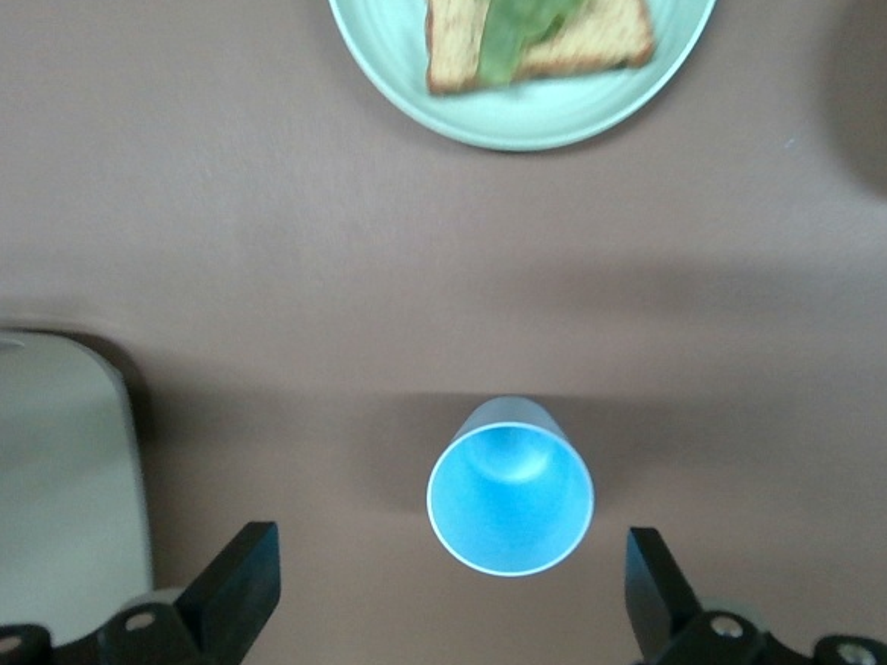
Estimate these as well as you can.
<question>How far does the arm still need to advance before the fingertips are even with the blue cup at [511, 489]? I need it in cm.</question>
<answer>18.4</answer>
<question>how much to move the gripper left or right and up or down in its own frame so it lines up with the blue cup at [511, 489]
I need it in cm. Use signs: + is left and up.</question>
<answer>(-2.2, -4.6)</answer>
